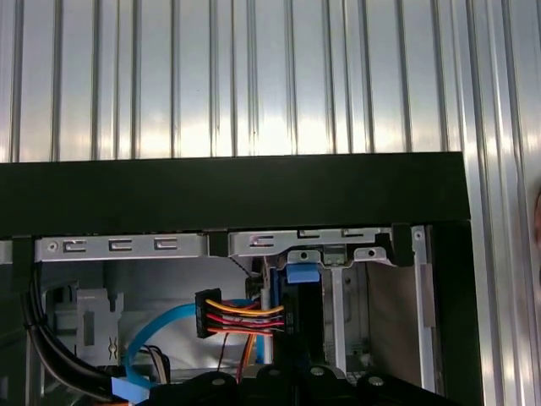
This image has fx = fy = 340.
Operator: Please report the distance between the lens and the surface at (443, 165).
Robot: 16.7 centimetres
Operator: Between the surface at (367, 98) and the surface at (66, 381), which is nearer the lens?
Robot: the surface at (66, 381)
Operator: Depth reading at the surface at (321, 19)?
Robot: 35.9 centimetres
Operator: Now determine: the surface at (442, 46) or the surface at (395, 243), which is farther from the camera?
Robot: the surface at (442, 46)
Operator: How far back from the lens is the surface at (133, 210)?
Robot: 15.9 centimetres
